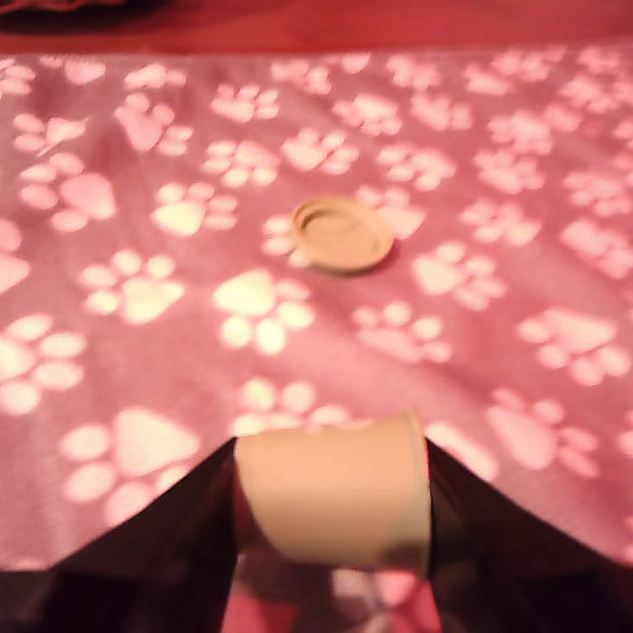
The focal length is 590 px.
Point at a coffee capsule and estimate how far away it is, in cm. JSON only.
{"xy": [332, 491], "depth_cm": 11.1}
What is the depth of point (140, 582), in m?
0.07
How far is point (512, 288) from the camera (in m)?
0.22
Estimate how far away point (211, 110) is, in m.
0.27
